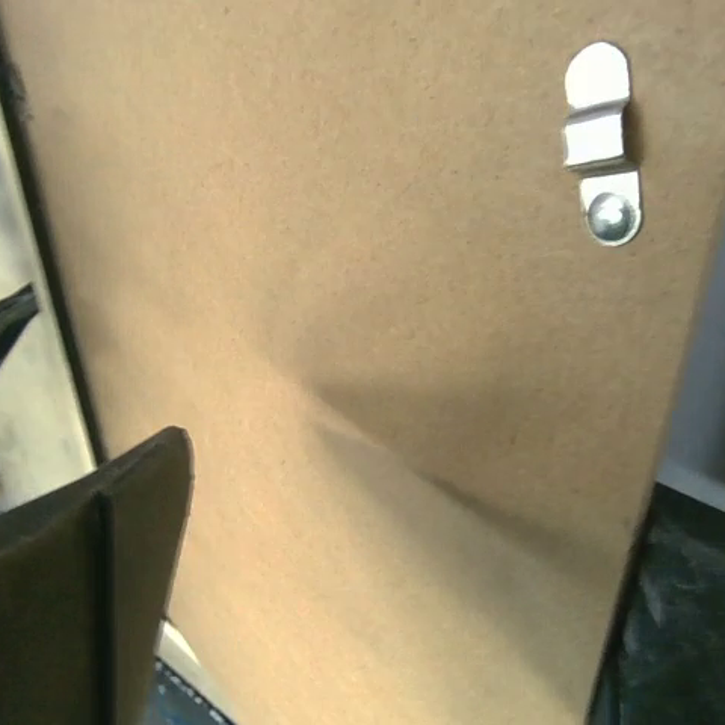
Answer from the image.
Query: What's the real length of the small metal clip, longest dimension?
Result: 24 millimeters end to end.
Query: Tell me the distance between the camera and the small metal clip.
Result: Approximately 80 millimeters.
